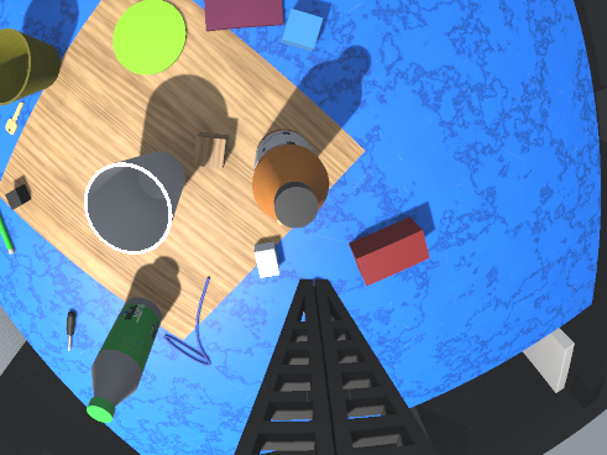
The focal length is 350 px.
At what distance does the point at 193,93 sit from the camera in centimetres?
35.2

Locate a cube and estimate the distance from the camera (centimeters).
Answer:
(210, 150), 34.9 centimeters

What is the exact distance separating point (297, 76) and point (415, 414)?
6.915 feet

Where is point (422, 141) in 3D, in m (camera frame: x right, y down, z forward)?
(0.146, -0.103, 0.402)

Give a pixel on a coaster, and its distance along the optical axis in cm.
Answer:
[150, 37], 31.7 cm

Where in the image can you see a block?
(266, 260)

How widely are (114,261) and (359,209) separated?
32.9 cm

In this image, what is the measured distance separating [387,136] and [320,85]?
0.099 m

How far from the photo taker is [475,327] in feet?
1.774

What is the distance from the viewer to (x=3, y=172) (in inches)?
13.90

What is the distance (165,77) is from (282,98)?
135 mm

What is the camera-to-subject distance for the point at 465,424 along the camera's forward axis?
215.7 centimetres

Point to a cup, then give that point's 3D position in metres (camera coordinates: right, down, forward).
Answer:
(135, 202), at (-0.188, -0.026, 0.360)

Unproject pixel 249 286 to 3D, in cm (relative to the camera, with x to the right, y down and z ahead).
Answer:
(-7.1, 7.8, 45.6)

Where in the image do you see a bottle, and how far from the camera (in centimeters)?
(293, 172), 25.5 centimeters

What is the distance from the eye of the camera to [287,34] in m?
0.309

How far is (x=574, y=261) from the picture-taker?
0.521 m

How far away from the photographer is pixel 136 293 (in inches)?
17.52

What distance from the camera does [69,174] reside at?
369mm
